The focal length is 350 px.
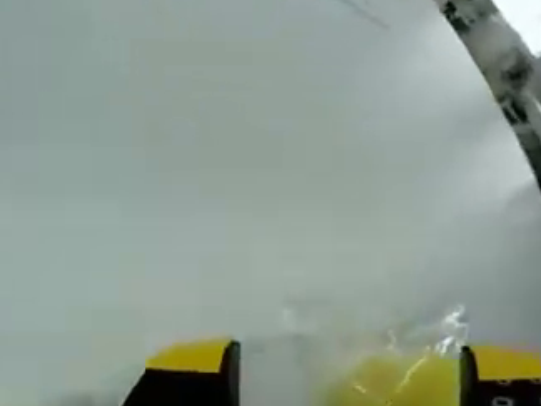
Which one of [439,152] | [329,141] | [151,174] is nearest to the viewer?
[151,174]

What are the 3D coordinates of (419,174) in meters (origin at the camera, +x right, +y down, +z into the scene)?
(0.128, -0.024, 0.286)

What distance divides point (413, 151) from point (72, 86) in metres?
0.272

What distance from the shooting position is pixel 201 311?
13.7cm

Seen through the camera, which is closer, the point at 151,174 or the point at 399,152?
the point at 151,174

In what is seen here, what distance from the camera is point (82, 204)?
0.128m

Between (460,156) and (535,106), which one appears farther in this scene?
(535,106)

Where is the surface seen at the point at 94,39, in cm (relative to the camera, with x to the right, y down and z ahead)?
(-9.9, -8.2, 15.8)

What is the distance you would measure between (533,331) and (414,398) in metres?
0.294

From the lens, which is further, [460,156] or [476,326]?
[460,156]

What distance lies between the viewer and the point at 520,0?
3355mm

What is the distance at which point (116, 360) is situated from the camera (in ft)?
0.362

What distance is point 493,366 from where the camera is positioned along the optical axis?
3.13 inches

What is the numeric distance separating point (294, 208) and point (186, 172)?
0.202 ft

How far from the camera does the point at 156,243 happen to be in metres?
0.140

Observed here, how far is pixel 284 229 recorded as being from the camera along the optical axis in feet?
0.590

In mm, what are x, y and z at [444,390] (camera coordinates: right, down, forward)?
(73, 87, 129)

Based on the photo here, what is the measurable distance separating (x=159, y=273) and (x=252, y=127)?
0.100 meters

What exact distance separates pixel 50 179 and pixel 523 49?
16.623ft

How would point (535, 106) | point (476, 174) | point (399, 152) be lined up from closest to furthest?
point (399, 152)
point (476, 174)
point (535, 106)

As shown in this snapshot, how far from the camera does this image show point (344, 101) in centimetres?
26.5

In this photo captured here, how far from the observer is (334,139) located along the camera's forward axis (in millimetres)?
236

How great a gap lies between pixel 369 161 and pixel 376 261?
7.9 centimetres
